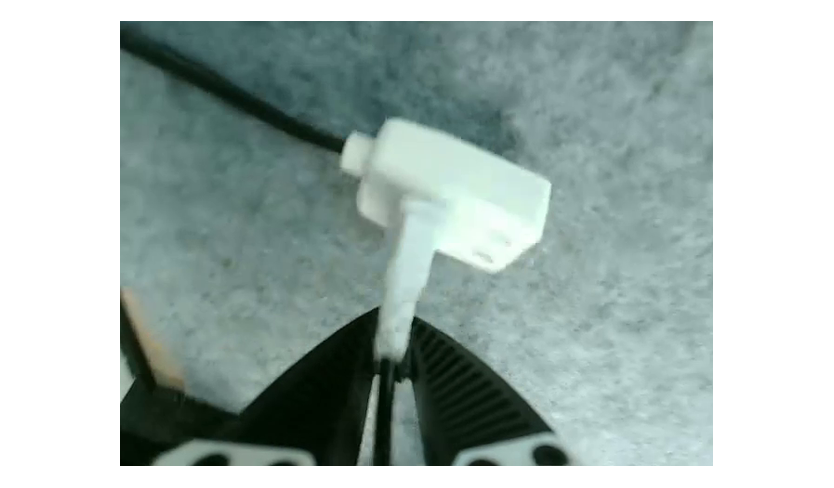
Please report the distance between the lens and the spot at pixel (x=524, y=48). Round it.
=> Around 11 cm
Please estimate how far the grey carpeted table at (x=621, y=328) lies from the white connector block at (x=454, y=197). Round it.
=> Around 12 cm
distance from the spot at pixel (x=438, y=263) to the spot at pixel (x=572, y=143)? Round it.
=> Around 6 cm
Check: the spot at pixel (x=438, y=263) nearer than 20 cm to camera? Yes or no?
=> Yes
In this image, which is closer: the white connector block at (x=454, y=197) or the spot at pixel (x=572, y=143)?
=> The white connector block at (x=454, y=197)
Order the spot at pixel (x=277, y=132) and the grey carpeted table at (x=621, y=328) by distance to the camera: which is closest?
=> The spot at pixel (x=277, y=132)
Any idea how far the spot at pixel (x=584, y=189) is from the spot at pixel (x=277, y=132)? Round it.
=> Around 10 cm
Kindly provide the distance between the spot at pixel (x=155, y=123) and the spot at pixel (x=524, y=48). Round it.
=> Around 10 cm
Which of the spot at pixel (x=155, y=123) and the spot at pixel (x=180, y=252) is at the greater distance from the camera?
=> The spot at pixel (x=180, y=252)
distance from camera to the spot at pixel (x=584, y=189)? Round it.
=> Around 13 cm
